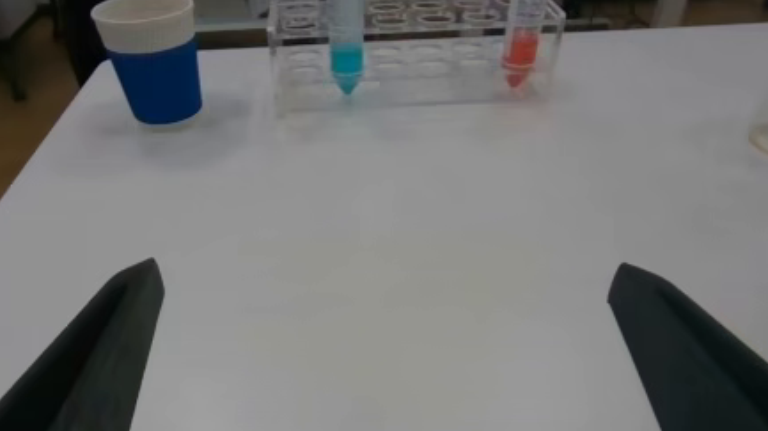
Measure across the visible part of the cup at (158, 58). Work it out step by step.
Actual size ≈ 6.4 cm
Endpoints: (113, 62), (196, 55)
Size in the image = √((196 − 113)² + (62 − 55)²) = 83 px
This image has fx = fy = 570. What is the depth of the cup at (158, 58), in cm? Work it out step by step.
Distance from the camera = focal length × actual size ÷ size in the image = 570 × 6.4 ÷ 83 = 44.0 cm
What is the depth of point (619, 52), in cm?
57.6
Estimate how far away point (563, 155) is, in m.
0.44
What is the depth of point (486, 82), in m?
0.51
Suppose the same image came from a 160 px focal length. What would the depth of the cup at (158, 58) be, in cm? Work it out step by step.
Distance from the camera = focal length × actual size ÷ size in the image = 160 × 6.4 ÷ 83 = 12.3 cm
